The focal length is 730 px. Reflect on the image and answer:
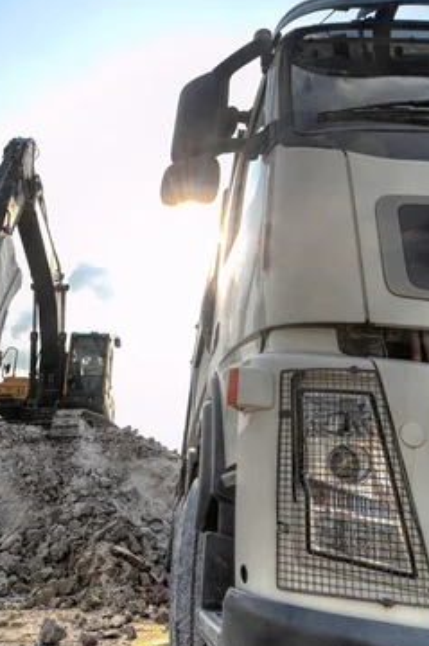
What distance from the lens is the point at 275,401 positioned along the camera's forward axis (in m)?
2.03

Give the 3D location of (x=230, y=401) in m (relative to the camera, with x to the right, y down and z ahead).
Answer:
(0.04, 0.22, 2.10)

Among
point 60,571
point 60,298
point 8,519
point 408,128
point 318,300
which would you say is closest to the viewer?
point 318,300

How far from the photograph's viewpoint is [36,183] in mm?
12400

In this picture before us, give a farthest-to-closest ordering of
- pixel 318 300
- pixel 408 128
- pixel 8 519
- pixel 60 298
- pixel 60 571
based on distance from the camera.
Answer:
pixel 60 298 → pixel 8 519 → pixel 60 571 → pixel 408 128 → pixel 318 300

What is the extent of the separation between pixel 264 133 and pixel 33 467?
34.5 ft

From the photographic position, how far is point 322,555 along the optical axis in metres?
1.90

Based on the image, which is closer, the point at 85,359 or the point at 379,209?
the point at 379,209

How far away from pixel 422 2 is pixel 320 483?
237 centimetres

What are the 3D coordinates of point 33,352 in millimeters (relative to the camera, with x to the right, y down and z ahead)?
(-3811, 619, 15225)

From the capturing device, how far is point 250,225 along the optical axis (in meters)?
2.71

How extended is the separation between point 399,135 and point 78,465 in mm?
11018

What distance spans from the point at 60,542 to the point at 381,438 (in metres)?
8.84

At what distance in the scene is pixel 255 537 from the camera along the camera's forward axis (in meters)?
1.97

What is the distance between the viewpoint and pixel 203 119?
3017 mm

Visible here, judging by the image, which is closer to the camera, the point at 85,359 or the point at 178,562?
the point at 178,562

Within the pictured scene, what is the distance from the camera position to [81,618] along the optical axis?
685 centimetres

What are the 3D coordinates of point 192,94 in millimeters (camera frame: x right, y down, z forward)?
(-90, -955, 3011)

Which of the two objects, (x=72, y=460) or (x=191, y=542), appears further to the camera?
(x=72, y=460)

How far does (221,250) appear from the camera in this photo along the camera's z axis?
357cm

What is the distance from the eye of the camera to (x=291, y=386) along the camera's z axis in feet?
6.69

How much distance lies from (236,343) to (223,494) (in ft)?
1.82

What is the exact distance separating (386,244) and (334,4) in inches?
59.9
